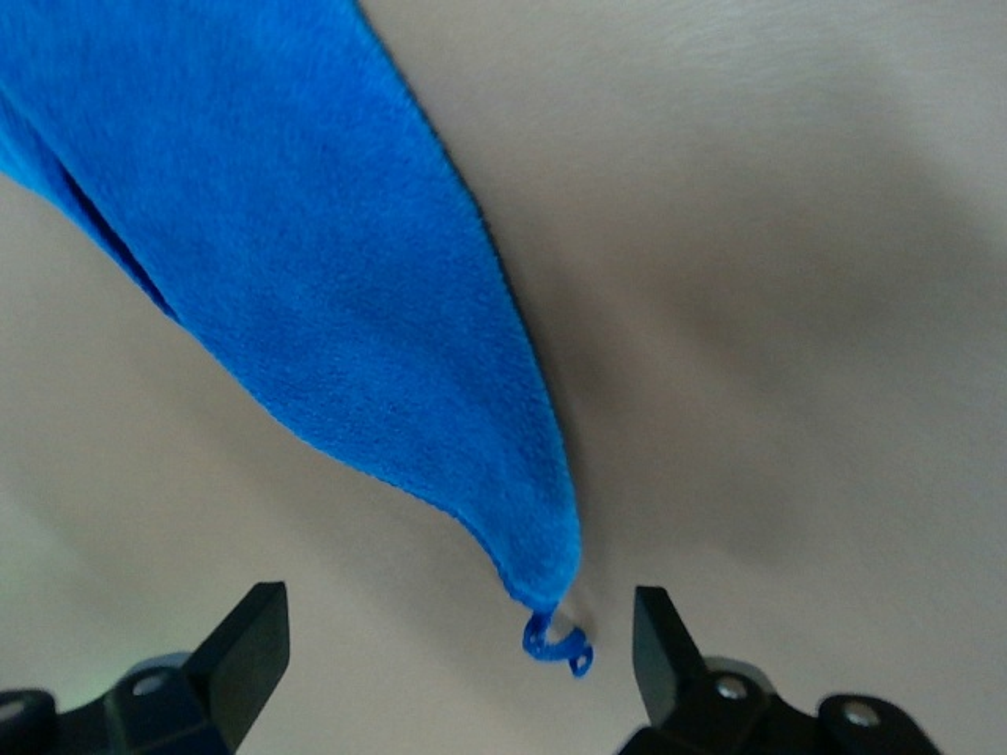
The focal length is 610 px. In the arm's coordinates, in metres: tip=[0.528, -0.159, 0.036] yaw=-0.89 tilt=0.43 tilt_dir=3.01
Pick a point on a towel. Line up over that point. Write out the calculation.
Towel: at (246, 150)
Where the gripper would land: (498, 542)
Offset right in the picture ~ -0.072 m
Offset up in the picture ~ 0.113 m
Picture right, in the arm's axes = (cos(yaw), sin(yaw)) = (cos(-0.89), sin(-0.89)) = (0.629, -0.777)
Picture up, in the arm's axes = (-sin(yaw), cos(yaw)) = (0.777, 0.629)
Move = offset right * picture right + offset up * picture up = -0.072 * (0.629, -0.777) + 0.113 * (0.777, 0.629) = (0.043, 0.127) m
Target = tip + move = (0.528, -0.159) + (0.043, 0.127) = (0.571, -0.032) m
Length of the move = sqrt(0.043**2 + 0.127**2) = 0.134 m
Lined up already (within 0.02 m)? 0.134 >= 0.02, so no
